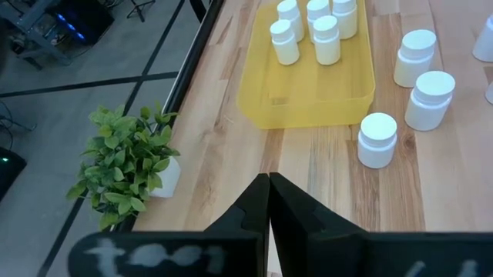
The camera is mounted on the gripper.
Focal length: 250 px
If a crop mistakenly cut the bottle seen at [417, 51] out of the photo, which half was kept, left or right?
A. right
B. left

B.

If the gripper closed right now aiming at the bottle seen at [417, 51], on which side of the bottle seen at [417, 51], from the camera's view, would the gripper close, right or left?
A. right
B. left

B.

